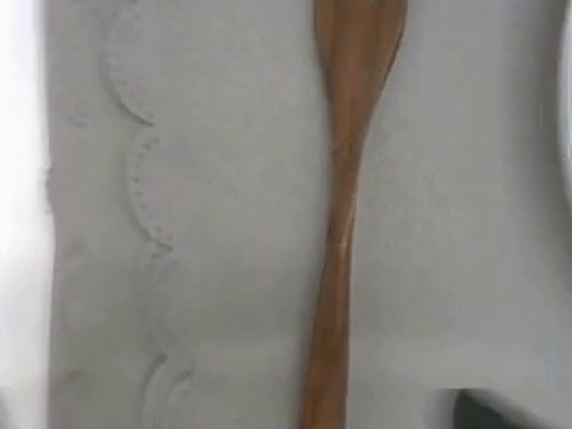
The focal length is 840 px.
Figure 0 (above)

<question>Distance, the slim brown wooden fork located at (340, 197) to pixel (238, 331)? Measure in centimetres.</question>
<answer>4.8</answer>
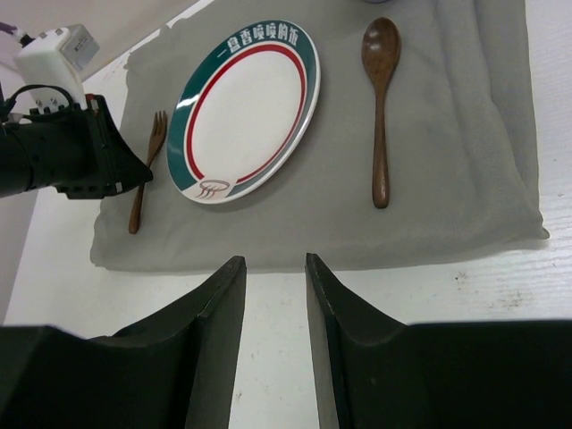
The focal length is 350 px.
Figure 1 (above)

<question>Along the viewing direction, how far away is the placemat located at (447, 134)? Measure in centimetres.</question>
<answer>23.1</answer>
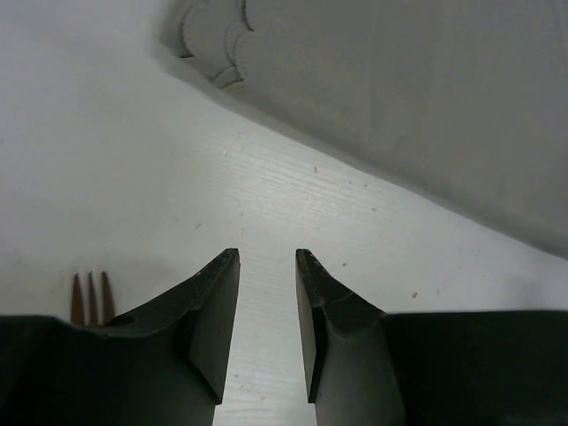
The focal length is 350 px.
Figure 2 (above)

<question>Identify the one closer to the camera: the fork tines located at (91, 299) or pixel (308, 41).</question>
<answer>fork tines located at (91, 299)</answer>
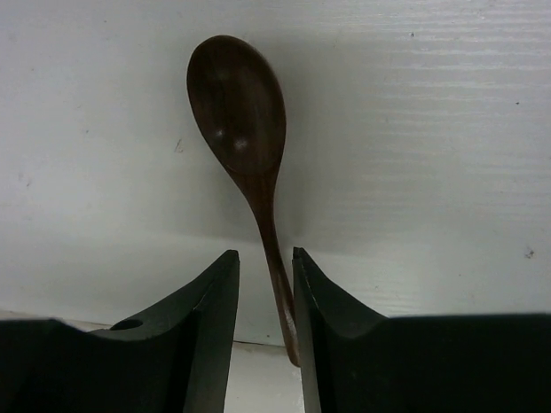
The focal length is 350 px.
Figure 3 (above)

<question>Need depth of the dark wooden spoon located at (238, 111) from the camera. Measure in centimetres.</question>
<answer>11.7</answer>
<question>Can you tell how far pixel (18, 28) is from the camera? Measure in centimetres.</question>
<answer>13.1</answer>
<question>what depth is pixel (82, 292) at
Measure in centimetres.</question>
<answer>19.9</answer>
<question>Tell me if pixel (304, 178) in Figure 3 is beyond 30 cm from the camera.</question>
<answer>No.</answer>
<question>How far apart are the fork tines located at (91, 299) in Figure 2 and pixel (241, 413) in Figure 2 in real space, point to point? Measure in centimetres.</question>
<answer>12.0</answer>
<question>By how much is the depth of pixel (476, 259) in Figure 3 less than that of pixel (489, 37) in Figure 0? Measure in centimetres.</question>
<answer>8.8</answer>
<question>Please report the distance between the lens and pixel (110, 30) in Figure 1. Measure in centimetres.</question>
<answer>59.7</answer>
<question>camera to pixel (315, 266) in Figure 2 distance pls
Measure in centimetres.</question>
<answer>11.8</answer>
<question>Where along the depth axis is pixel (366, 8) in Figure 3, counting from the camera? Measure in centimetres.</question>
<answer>10.8</answer>
